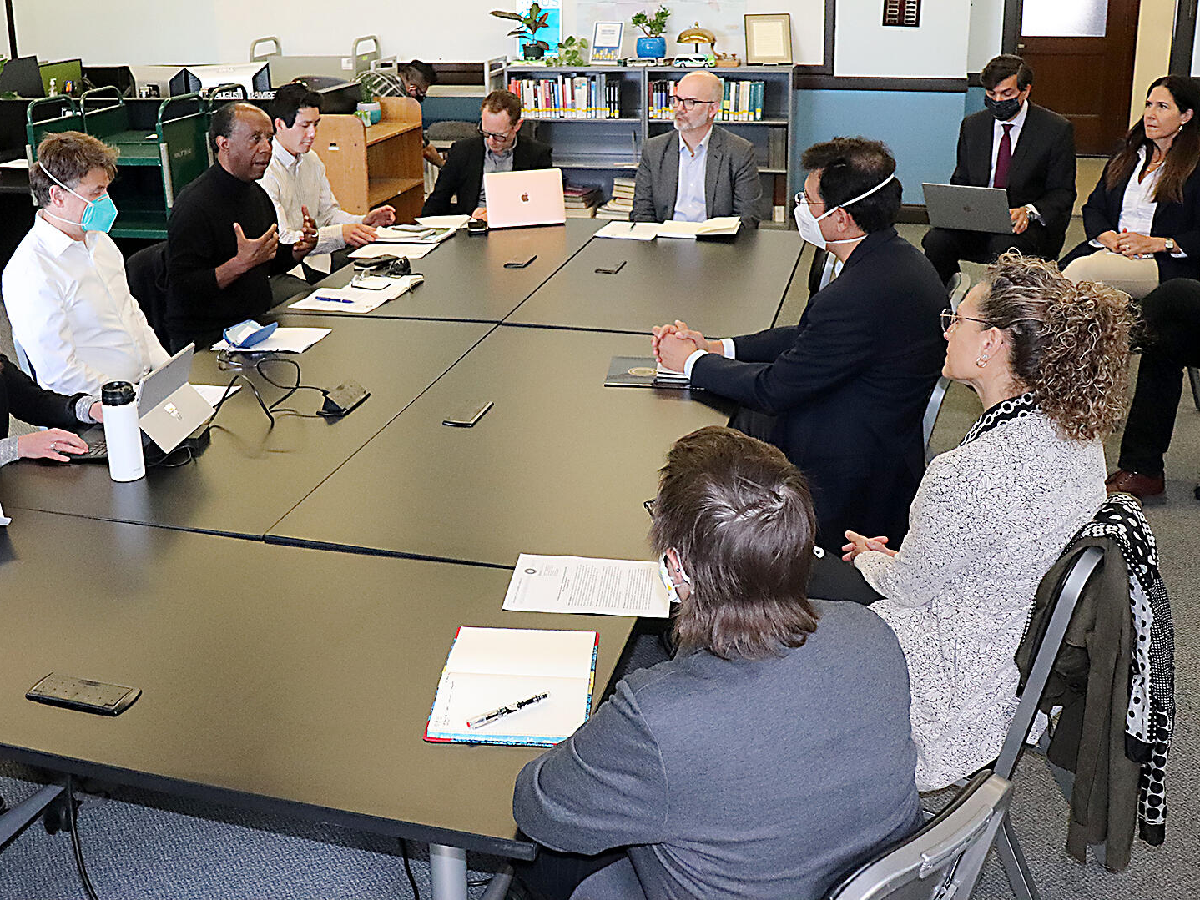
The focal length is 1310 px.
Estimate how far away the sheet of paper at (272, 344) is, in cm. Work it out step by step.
Edge pixels: (210, 349), (330, 329)
Physical span ≈ 35.6 cm
Span in the image = √((330 − 210)² + (349 − 329)²) = 122 px
Depth = focal length × physical span / span in the image = 1310 × 35.6 / 122 = 382.3 cm
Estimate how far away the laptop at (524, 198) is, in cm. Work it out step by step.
Edge pixels: (485, 198), (563, 198)
Physical span ≈ 32.9 cm
Span in the image = 563 − 485 = 78 px
Depth = focal length × physical span / span in the image = 1310 × 32.9 / 78 = 552.6 cm
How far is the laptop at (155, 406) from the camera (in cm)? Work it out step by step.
Edge pixels: (73, 459), (194, 356)
Physical span ≈ 35.6 cm
Span in the image = √((194 − 73)² + (459 − 356)²) = 159 px
Depth = focal length × physical span / span in the image = 1310 × 35.6 / 159 = 293.3 cm
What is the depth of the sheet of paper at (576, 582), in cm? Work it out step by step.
Edge pixels: (506, 591), (670, 598)
Physical span ≈ 28.5 cm
Span in the image = √((670 − 506)² + (598 − 591)²) = 164 px
Depth = focal length × physical span / span in the image = 1310 × 28.5 / 164 = 227.7 cm
